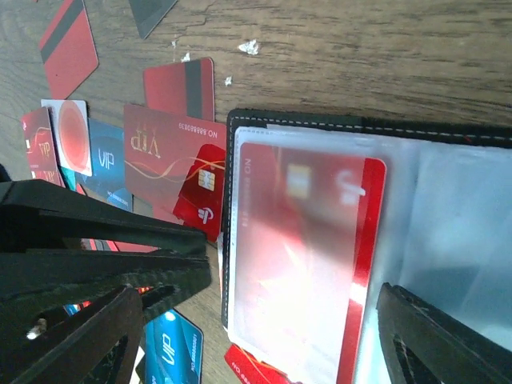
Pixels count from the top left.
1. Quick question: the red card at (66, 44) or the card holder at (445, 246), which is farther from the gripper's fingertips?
The red card.
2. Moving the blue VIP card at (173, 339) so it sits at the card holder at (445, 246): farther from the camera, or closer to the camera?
Closer.
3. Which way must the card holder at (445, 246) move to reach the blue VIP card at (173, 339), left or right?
Left.
